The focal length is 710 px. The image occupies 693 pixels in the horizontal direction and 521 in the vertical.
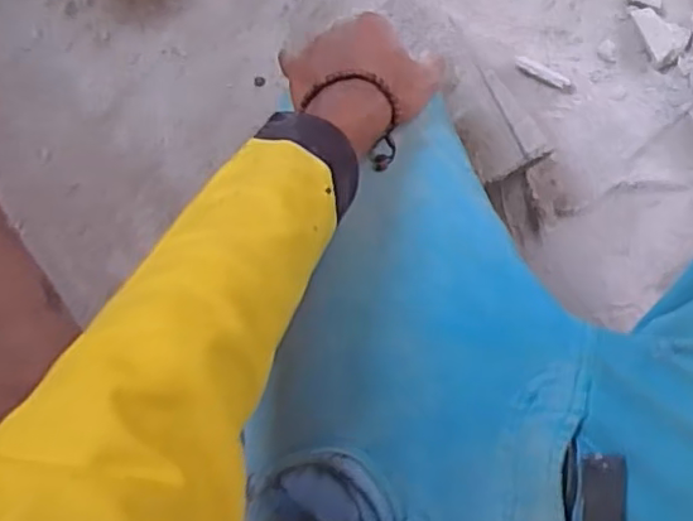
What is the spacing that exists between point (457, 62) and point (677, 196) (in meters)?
0.271

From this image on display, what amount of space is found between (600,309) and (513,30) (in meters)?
0.300

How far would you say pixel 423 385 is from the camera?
0.448m

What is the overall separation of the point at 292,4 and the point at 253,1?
40mm

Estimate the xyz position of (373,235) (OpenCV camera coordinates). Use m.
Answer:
(0.020, -0.018, 0.470)

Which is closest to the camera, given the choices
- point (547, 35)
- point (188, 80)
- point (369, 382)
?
point (369, 382)

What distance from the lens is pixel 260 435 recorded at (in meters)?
0.459

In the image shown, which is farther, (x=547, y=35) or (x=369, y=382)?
(x=547, y=35)

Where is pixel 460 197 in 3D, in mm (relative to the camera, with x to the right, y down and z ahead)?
(78, -43, 477)

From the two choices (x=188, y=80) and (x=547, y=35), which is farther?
(x=188, y=80)

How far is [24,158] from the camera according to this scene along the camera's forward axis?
0.792 metres

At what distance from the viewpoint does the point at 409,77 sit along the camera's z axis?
1.567ft

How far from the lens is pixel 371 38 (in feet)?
1.586

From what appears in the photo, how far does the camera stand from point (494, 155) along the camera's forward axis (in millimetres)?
603

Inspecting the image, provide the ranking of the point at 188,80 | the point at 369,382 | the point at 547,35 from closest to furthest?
the point at 369,382
the point at 547,35
the point at 188,80

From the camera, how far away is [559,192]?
68.6cm

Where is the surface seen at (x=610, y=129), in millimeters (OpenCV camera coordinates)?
(270, -132, 679)

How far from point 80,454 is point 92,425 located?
0.010 meters

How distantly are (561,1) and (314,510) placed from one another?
535 mm

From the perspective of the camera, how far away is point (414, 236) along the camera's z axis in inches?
18.54

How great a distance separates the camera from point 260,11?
74.7 centimetres

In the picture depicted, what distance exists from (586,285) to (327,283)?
1.094ft
